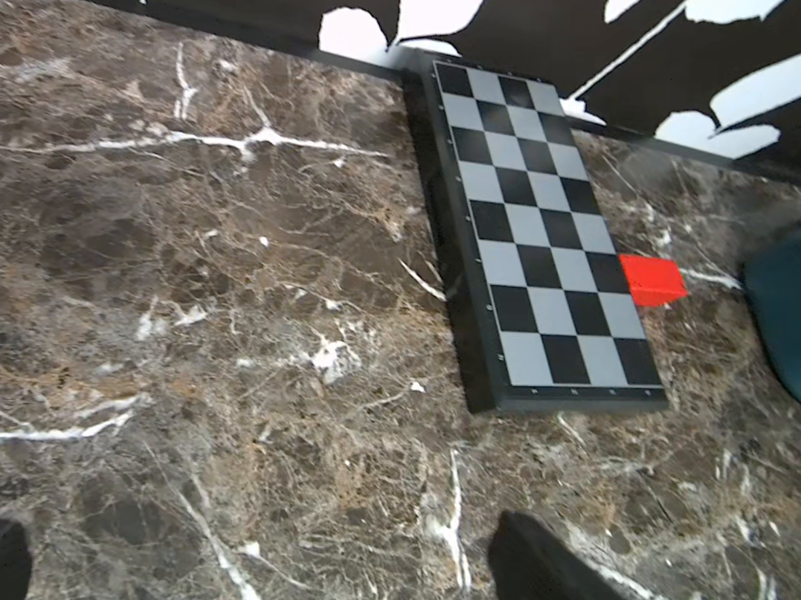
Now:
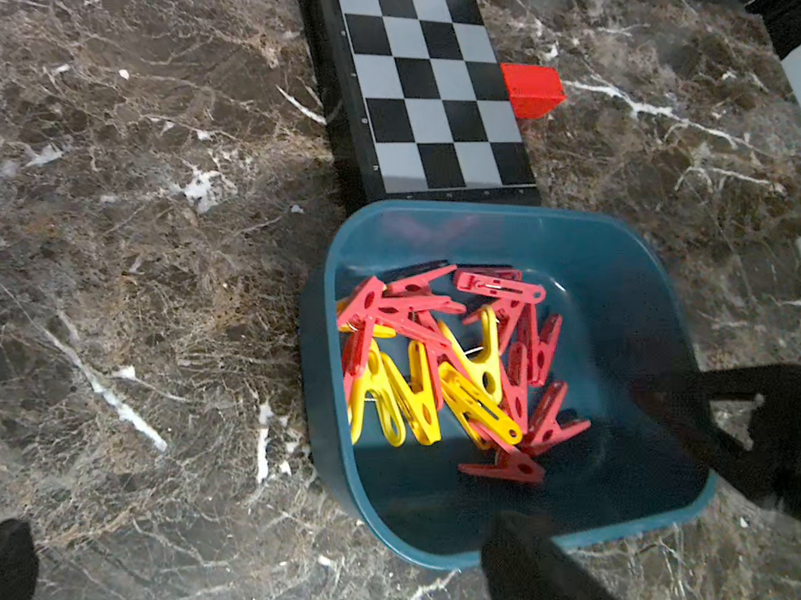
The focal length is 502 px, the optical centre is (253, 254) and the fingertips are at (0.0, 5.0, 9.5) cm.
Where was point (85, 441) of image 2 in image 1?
out of view
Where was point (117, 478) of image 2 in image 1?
out of view
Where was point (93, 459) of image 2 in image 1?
out of view
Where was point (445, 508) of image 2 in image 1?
out of view
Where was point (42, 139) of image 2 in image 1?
[190, 299]
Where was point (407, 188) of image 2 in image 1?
[532, 381]
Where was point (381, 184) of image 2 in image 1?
[506, 375]
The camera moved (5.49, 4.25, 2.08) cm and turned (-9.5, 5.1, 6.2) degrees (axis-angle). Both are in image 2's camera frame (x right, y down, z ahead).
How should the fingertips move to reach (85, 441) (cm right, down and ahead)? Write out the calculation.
Match in image 1: out of view, so can't triangulate
Depth by eye ≈ 24.9 cm
Right of the camera ≈ -8.3 cm
Down from the camera ≈ 8.7 cm
From the fingertips = (right, down, depth) - fingertips = (-8.3, 8.7, 24.9) - (0.0, 5.0, 9.5) = (-8.3, 3.7, 15.4) cm
Would the fingertips close on that exact spot? no
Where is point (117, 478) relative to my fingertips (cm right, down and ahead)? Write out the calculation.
Match in image 1: out of view, so can't triangulate
Depth by eye ≈ 24.9 cm
Right of the camera ≈ -6.8 cm
Down from the camera ≈ 10.4 cm
From the fingertips = (right, down, depth) - fingertips = (-6.8, 10.4, 24.9) - (0.0, 5.0, 9.5) = (-6.8, 5.4, 15.4) cm
Would the fingertips close on that exact spot? no
